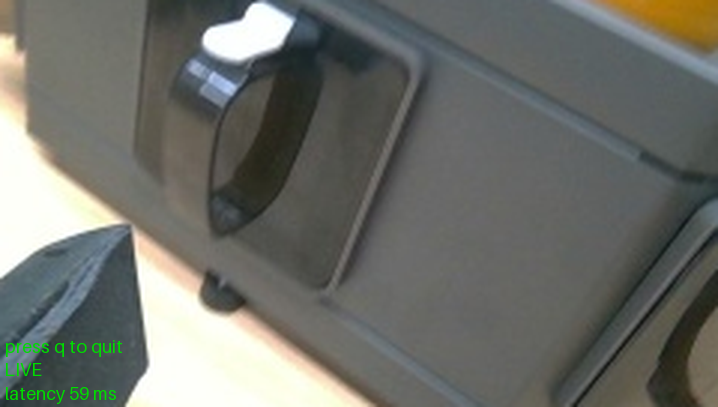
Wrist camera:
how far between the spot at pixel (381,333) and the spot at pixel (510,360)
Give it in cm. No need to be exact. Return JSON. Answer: {"estimate_cm": 3}
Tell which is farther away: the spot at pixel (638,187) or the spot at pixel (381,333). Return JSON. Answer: {"estimate": "spot at pixel (381,333)"}
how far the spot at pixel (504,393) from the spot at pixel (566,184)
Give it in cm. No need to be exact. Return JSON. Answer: {"estimate_cm": 6}
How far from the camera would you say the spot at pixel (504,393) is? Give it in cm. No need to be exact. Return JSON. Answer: {"estimate_cm": 15}
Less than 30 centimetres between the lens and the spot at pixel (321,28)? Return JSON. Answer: {"estimate": true}
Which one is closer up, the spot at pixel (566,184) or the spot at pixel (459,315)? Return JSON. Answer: {"estimate": "spot at pixel (566,184)"}
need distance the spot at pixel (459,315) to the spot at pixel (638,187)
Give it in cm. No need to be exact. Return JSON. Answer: {"estimate_cm": 5}
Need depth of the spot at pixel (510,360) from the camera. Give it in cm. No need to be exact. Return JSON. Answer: {"estimate_cm": 15}
